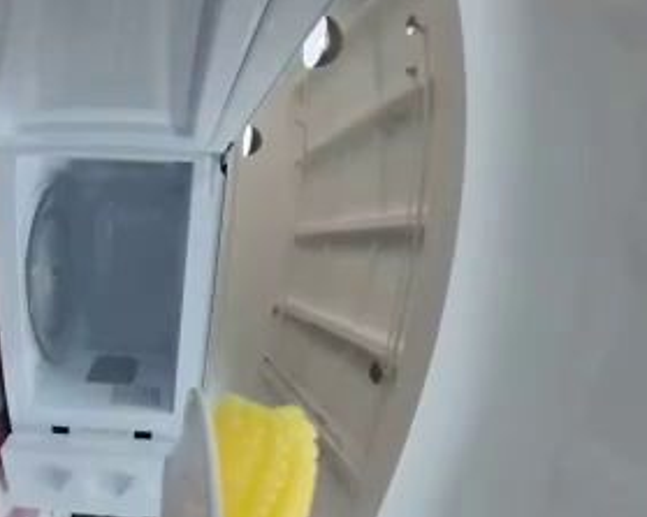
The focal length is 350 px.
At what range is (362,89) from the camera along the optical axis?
478.0 centimetres

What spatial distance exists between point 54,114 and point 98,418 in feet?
1.053

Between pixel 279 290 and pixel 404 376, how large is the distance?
4380 mm

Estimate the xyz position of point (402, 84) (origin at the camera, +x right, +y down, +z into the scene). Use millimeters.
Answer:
(936, -1901, 4142)

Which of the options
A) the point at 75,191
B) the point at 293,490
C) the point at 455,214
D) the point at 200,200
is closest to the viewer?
the point at 293,490

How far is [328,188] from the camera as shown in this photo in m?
5.508

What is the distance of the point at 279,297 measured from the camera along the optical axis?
19.689 ft

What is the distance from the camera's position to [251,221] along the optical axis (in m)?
5.736

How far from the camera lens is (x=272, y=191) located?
5.830 metres

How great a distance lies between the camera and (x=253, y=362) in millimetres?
5948

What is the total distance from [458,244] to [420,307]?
32.7 centimetres

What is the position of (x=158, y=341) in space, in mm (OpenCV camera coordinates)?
(-291, 144, 575)

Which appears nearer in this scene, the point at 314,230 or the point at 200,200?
the point at 200,200

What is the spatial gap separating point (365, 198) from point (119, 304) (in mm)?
4453

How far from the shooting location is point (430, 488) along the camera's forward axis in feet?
5.896

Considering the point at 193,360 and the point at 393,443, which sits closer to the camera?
the point at 193,360

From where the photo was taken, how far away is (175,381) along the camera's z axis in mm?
352

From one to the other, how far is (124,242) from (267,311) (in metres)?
5.520

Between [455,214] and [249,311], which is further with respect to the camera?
[249,311]

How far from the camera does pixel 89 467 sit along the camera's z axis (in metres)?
0.275

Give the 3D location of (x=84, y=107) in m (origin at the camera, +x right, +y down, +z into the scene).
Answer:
(-0.166, -0.129, 0.231)

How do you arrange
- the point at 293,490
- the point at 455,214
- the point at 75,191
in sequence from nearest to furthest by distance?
1. the point at 293,490
2. the point at 75,191
3. the point at 455,214

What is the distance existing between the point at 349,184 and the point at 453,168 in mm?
3519
